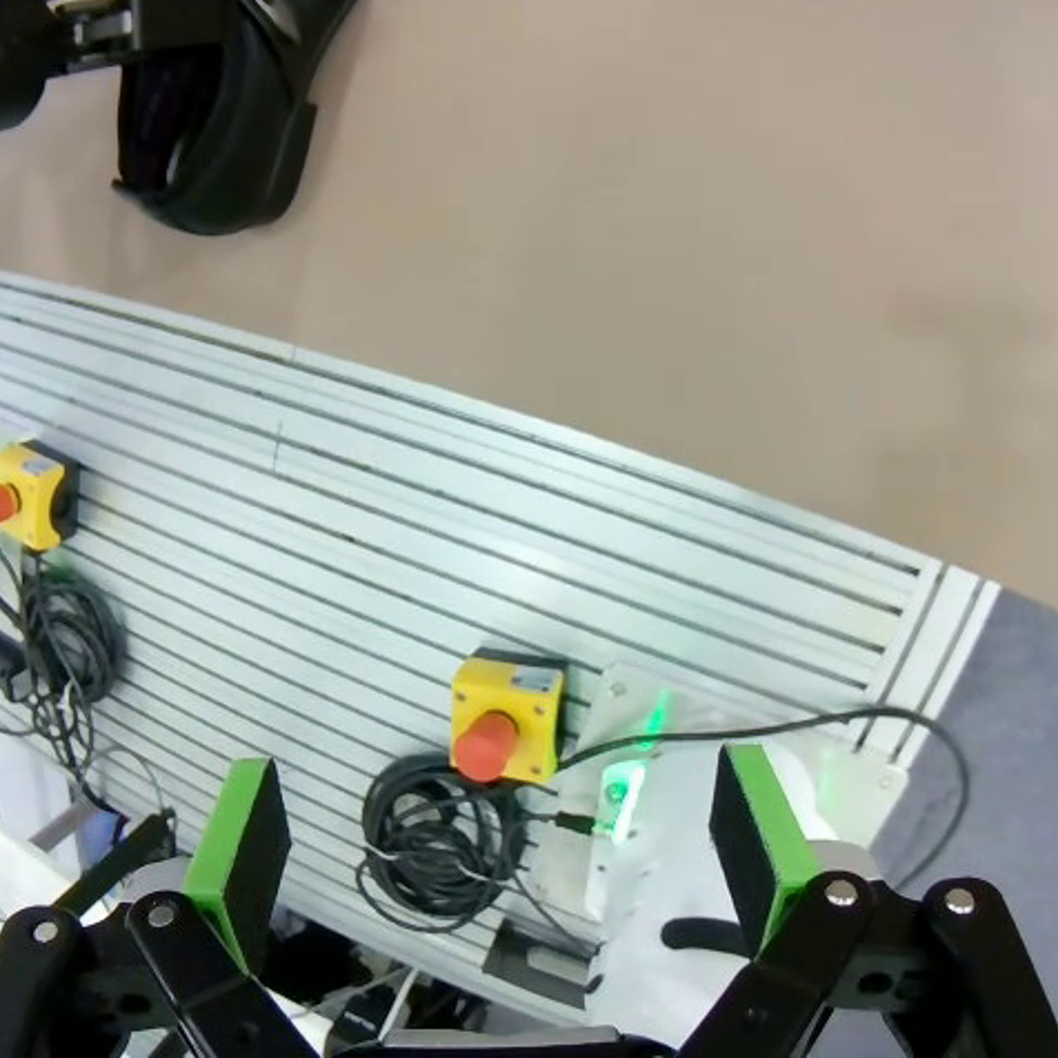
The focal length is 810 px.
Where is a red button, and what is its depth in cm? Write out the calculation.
Pixel: (483, 747)
Edge pixels: (469, 776), (503, 713)
Size in the image = sqrt((503 - 469)**2 + (776 - 713)**2) = 72 px
Real size ~ 4.9 cm
Distance = focal length * real size / size in the image = 810 * 4.9 / 72 = 55.1 cm
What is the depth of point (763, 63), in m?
0.31
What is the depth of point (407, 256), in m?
0.39
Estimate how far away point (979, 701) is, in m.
1.21
